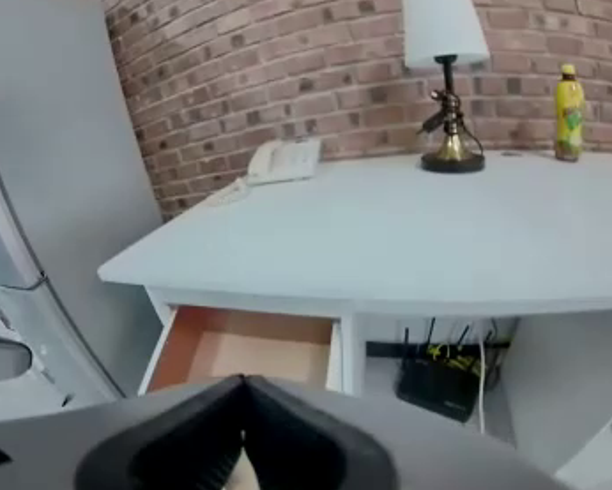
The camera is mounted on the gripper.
Point to a phone. (Use absent if it's out of view.)
Answer:
<282, 158>
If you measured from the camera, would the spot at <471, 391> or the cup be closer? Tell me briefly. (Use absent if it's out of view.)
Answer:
absent
Any idea how far the spot at <391, 186> is from the lamp at <443, 38>, in centimetres? Use a full sentence. (Use absent if it's out of view.)
Answer:
A string stretched from the spot at <391, 186> to the lamp at <443, 38> would measure 27.1 centimetres.
